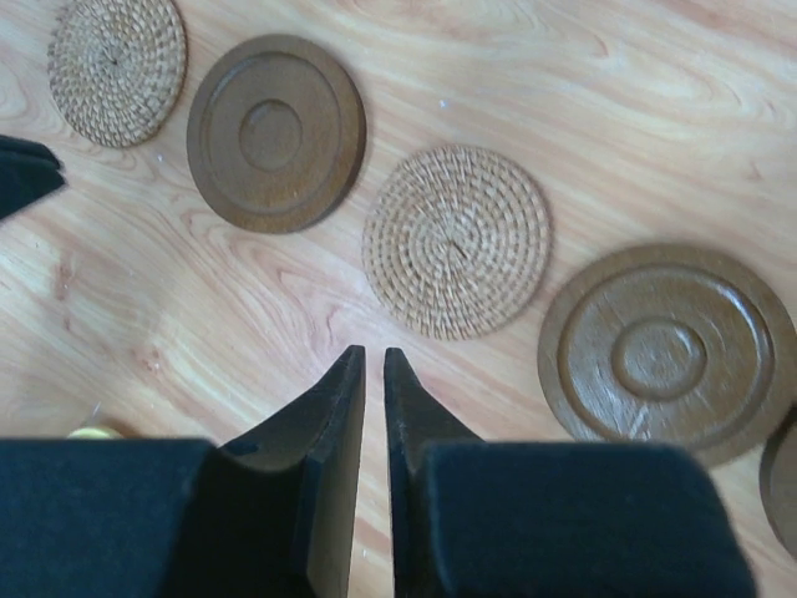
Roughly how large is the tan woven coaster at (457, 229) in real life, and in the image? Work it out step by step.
Real size ~ 10.0 cm
Edge pixels: (413, 329), (500, 156)
Apparent size = sqrt((500 - 413)**2 + (329 - 156)**2) = 194 px
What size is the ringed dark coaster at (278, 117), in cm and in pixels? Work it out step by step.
Real size ~ 10.8 cm
Edge pixels: (276, 35), (276, 232)
Apparent size = 232 - 35 = 197 px
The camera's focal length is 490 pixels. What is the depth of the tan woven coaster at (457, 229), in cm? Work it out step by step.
Depth = focal length * real size / apparent size = 490 * 10.0 / 194 = 25.3 cm
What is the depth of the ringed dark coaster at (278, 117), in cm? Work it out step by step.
Depth = focal length * real size / apparent size = 490 * 10.8 / 197 = 26.9 cm
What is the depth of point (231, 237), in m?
0.296
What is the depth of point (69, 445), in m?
0.033
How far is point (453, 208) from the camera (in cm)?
25.2
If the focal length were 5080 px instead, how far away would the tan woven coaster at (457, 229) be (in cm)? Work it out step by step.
Depth = focal length * real size / apparent size = 5080 * 10.0 / 194 = 261.9 cm
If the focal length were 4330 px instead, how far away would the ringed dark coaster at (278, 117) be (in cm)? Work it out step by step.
Depth = focal length * real size / apparent size = 4330 * 10.8 / 197 = 237.4 cm
